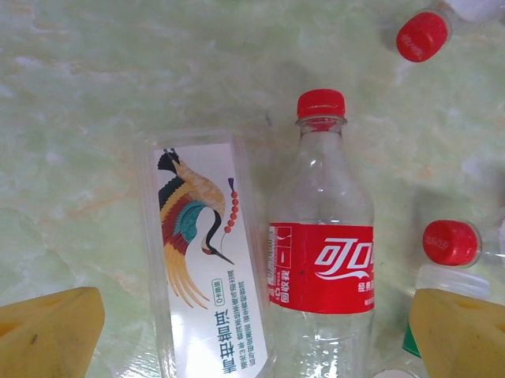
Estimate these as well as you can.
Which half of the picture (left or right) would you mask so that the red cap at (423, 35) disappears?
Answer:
right
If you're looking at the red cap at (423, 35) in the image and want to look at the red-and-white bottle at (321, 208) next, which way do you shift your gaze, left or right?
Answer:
left
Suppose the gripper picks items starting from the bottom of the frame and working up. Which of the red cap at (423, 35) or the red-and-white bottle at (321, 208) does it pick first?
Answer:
the red-and-white bottle
